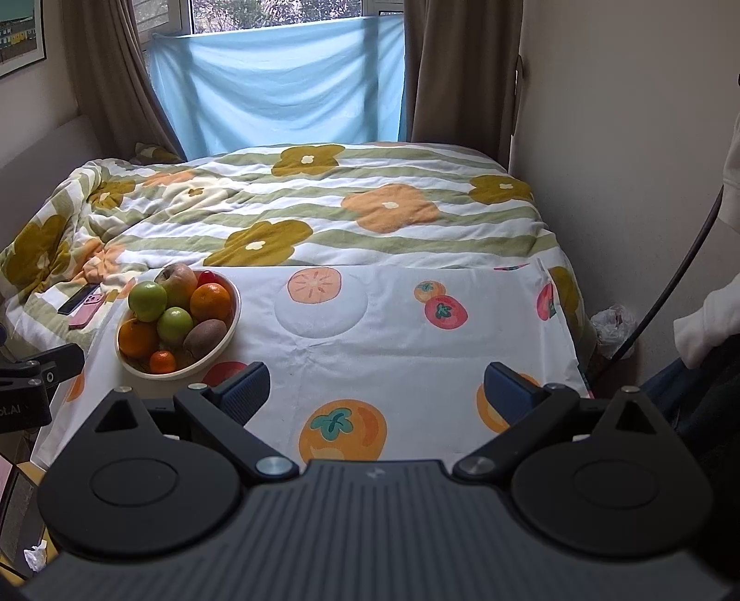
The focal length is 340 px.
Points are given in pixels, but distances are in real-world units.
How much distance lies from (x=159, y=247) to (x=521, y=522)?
1110mm

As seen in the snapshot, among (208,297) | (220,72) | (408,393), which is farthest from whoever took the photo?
(220,72)

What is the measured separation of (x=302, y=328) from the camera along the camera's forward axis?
449 mm

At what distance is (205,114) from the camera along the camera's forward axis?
4.815 feet

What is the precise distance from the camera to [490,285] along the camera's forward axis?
506mm

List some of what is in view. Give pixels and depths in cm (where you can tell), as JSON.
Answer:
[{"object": "cream bowl", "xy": [234, 324], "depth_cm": 40.4}, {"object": "white sleeve", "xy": [712, 324]}, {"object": "black cable", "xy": [671, 287]}]

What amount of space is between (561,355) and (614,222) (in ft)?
2.287

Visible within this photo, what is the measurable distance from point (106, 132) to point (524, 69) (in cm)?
208.4

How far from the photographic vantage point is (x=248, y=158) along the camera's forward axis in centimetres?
129.3

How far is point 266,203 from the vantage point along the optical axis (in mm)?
1060

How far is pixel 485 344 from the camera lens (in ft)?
1.398

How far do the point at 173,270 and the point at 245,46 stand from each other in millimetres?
1430

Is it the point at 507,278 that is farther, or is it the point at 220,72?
the point at 220,72

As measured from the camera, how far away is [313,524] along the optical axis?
0.141ft

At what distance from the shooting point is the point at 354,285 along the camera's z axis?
51.1cm

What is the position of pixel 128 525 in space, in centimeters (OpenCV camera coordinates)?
(-3.8, 3.7, 3.3)

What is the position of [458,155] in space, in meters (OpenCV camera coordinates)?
(0.351, -0.535, 1.321)

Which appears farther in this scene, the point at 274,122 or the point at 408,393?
the point at 274,122
